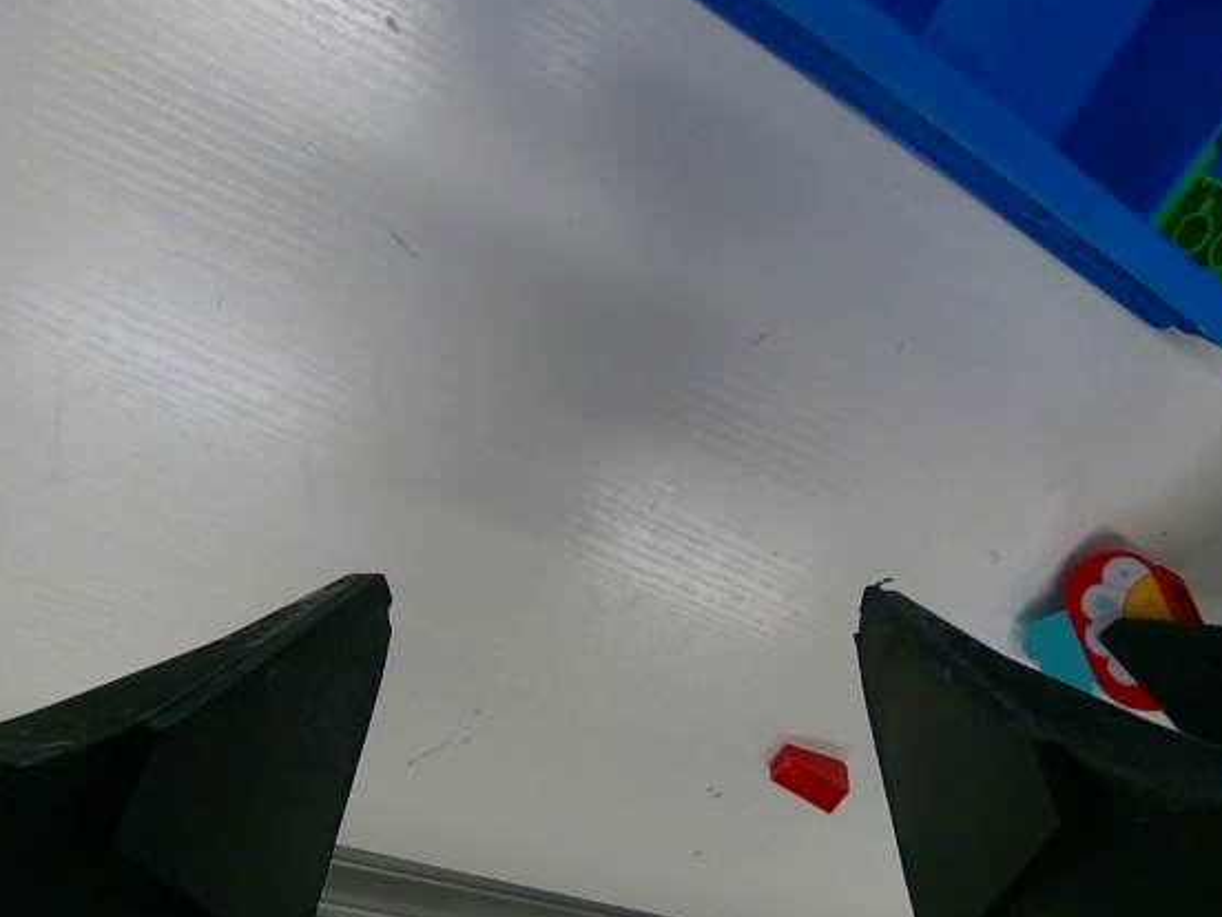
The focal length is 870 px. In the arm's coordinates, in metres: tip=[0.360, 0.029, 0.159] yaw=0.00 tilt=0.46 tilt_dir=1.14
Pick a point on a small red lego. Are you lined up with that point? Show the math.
Small red lego: pixel (802, 771)
Where the gripper would land: (544, 352)
Error right in the image: about 0.101 m
Error up in the image: about -0.193 m
Image right, in the arm's axes = (cos(yaw), sin(yaw)) = (cos(0.00), sin(0.00)) = (1.000, 0.000)
Image up, in the arm's axes = (-sin(yaw), cos(yaw)) = (0.000, 1.000)
Move = error right * image right + error up * image up = 0.101 * (1.000, 0.000) + (-0.193) * (0.000, 1.000) = (0.101, -0.193) m
New position = tip + move = (0.360, 0.029) + (0.101, -0.193) = (0.461, -0.164) m
Length of the move = sqrt(0.101^2 + (-0.193)^2) = 0.218 m
Lined up (within 0.02 m)? 0.218 >= 0.02, so no
